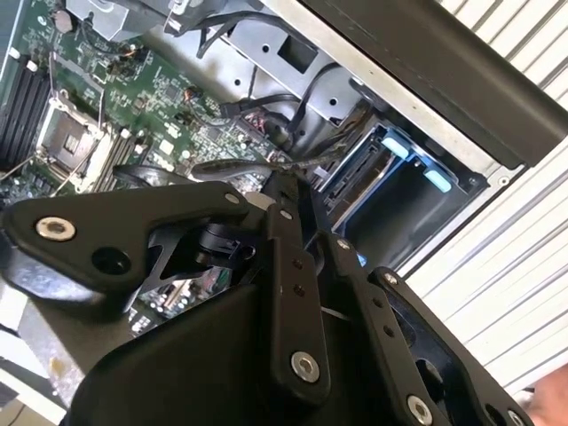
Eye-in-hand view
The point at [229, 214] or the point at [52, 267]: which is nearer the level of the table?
the point at [229, 214]
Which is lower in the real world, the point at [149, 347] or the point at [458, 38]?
the point at [458, 38]
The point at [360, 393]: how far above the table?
30.3 centimeters
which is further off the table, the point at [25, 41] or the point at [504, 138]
the point at [504, 138]
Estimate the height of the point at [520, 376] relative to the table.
0.0 centimeters
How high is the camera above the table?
35.9 centimeters
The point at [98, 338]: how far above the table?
31.4 centimeters
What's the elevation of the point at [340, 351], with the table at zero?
29.5 centimeters
